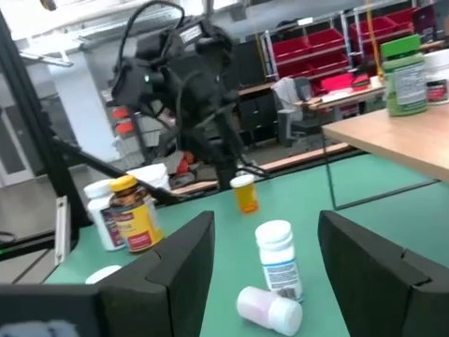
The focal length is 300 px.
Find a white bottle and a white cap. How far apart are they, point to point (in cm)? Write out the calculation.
White bottle: at (274, 232), depth: about 32.1 cm
White cap: at (286, 308), depth: about 29.0 cm
Gap across the image: about 6.7 cm
Depth gap = 32.1 - 29.0 = 3.1 cm
Distance = sqrt(gap across the image^2 + depth gap^2) = sqrt(6.7^2 + 3.1^2) = 7.4 cm
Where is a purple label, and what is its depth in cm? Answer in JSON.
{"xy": [108, 214], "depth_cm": 54.9}
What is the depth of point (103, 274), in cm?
33.0
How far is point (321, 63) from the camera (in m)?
3.924
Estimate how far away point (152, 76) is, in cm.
49.9
